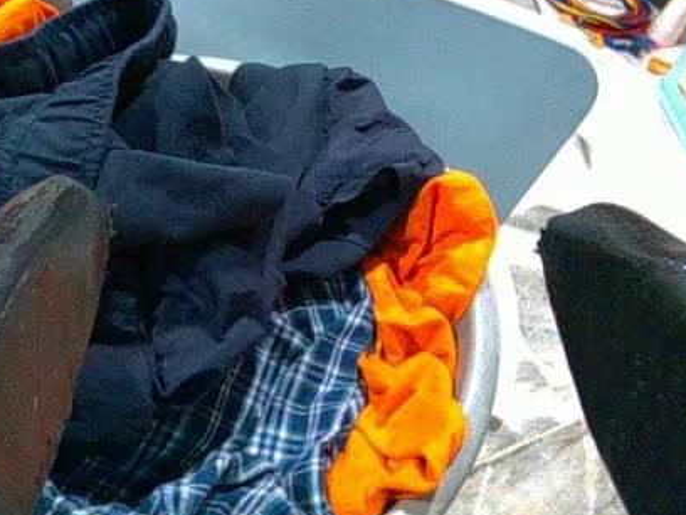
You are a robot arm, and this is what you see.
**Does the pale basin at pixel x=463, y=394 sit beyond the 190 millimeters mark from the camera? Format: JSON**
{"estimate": true}

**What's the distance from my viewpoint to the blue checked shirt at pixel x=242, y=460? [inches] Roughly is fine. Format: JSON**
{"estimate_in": 10}

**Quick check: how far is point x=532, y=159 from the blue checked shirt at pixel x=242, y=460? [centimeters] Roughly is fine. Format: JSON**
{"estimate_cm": 32}

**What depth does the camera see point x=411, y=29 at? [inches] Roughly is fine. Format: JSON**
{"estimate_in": 18}

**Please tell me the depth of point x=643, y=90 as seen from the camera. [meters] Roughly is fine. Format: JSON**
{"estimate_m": 1.61}

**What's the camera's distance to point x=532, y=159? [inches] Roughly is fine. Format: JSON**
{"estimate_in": 19}

